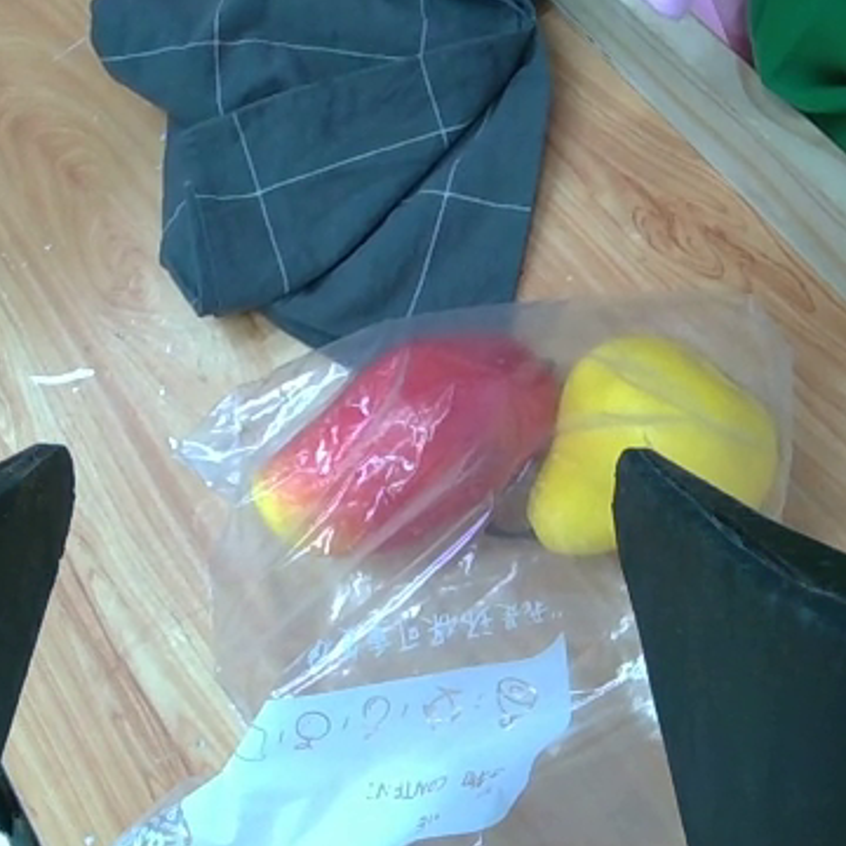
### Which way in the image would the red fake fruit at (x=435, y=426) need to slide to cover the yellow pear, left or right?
right

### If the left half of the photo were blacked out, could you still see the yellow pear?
yes

